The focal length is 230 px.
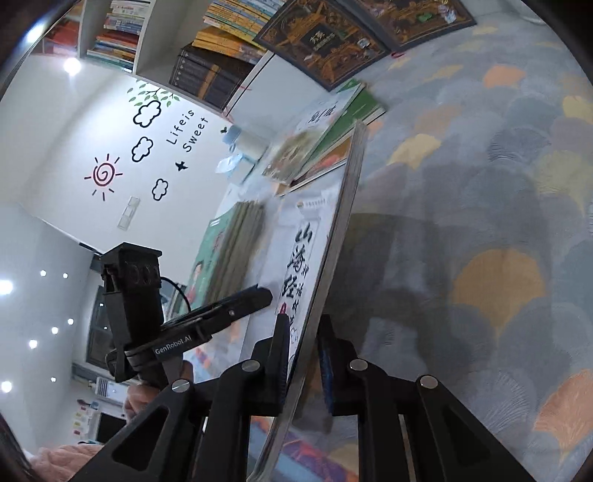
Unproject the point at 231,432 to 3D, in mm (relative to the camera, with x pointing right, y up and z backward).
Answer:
(-18, -46, -47)

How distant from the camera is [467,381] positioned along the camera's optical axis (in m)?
0.085

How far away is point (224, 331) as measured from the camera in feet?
1.156

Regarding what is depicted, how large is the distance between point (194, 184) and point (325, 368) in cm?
192.0

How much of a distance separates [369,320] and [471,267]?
0.266 ft

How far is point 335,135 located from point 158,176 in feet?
5.713

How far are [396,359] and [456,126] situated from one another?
19.9cm

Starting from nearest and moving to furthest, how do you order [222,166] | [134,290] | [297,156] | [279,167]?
[134,290] < [297,156] < [279,167] < [222,166]

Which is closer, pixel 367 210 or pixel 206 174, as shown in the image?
pixel 367 210

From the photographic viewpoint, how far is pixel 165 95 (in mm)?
1425

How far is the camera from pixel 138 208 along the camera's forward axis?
1375mm

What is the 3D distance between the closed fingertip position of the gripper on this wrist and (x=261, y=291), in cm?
8.0

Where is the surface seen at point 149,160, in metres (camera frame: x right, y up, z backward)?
(-1.206, 0.828, -1.418)

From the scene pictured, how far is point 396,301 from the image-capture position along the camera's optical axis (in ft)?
0.476

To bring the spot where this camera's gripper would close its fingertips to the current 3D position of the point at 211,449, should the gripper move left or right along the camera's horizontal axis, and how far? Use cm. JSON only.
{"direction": "left", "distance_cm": 2.3}

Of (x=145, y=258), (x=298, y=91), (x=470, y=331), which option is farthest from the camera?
(x=298, y=91)

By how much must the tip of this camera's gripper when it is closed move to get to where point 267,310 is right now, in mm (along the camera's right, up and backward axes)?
(-30, -6, -73)

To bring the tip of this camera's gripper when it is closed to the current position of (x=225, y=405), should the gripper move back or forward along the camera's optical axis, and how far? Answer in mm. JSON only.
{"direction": "back", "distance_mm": 73}

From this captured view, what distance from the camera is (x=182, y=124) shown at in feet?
5.164

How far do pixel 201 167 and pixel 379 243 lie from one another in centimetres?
193.1

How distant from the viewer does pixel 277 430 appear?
0.091 m

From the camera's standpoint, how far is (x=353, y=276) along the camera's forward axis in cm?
18.5

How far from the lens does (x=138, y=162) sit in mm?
1358

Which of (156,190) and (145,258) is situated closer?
(145,258)

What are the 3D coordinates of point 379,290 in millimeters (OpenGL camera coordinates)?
(59, -20, -160)

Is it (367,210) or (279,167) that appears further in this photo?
(279,167)

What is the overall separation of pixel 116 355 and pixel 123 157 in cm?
191.2
